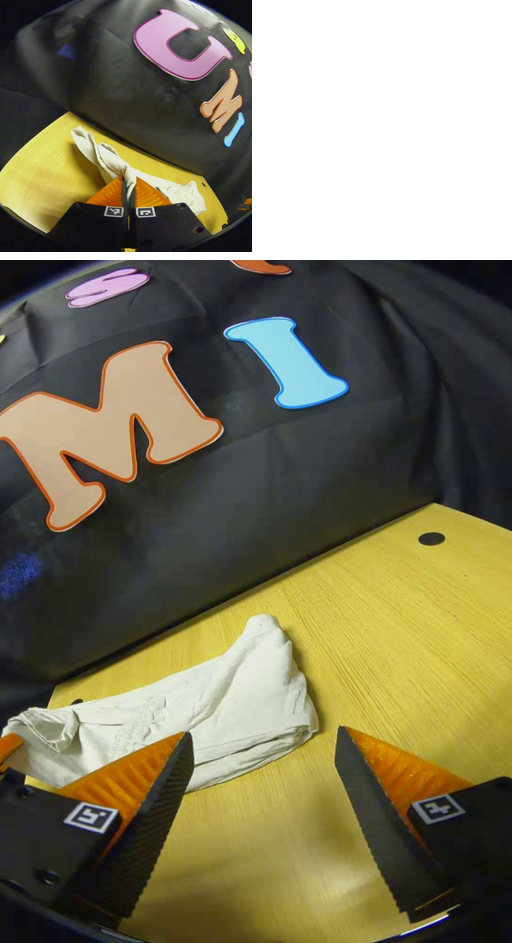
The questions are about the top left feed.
(1) Please determine whether the cloth at <113, 163> is closer to the camera than the spot at pixel <66, 176>. Answer yes or no.
Solution: Yes.
(2) Give me the depth of the spot at pixel <72, 133>.
Solution: ~19.9 cm.
(3) Is the spot at pixel <69, 127> less than 20 cm from the camera? Answer yes or no.
Solution: No.
(4) Estimate how far from the lens the spot at pixel <145, 166> is.
Solution: ~40.4 cm.
(5) Which is the more faraway one, the spot at pixel <62, 136> or the spot at pixel <50, 177>?
Solution: The spot at pixel <62, 136>.
(6) How much distance separates the camera from the spot at pixel <103, 153>?
Solution: ~16.2 cm.
(7) Judging from the image, how far is the spot at pixel <50, 177> from the cloth at <113, 163>?
Solution: ~14.2 cm.
